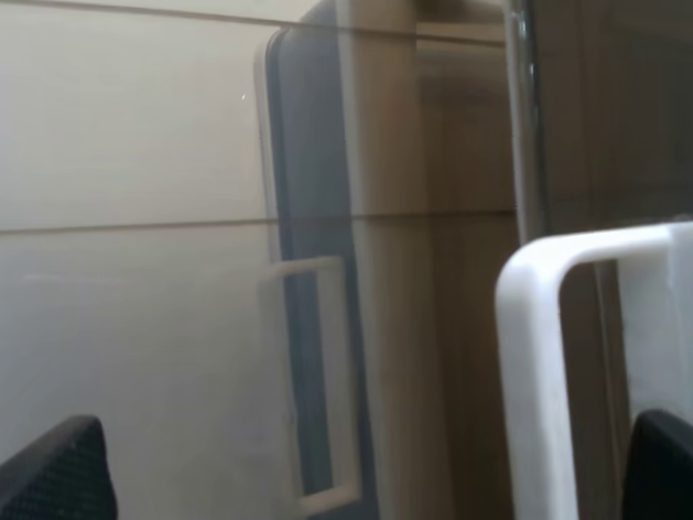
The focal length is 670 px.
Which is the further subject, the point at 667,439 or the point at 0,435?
the point at 0,435

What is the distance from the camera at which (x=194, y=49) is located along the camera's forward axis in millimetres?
300

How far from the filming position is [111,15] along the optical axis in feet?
0.934

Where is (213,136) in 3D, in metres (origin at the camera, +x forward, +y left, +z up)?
(0.304, 0.060, 0.056)

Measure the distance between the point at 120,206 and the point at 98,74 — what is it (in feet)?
0.182

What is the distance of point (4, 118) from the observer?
0.892ft

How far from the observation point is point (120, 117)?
0.288m

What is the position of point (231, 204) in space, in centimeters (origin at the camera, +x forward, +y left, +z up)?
(30.8, 5.3, 2.6)

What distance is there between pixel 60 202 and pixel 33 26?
0.071 m

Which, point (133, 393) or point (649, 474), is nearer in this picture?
point (649, 474)

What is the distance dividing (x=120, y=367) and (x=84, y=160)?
3.49 inches

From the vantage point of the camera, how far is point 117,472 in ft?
0.945

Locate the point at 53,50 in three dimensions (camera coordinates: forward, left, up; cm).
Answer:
(27.6, 11.9, 8.5)

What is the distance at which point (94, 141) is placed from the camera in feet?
0.930

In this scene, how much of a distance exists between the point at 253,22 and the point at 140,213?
101 millimetres

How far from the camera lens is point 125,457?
29.0 centimetres

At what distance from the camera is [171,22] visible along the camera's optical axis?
295mm

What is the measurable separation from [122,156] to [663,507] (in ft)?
0.810

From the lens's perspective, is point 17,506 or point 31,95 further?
point 31,95

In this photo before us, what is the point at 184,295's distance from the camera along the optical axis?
0.984 ft

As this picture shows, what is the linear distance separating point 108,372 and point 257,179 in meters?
0.107
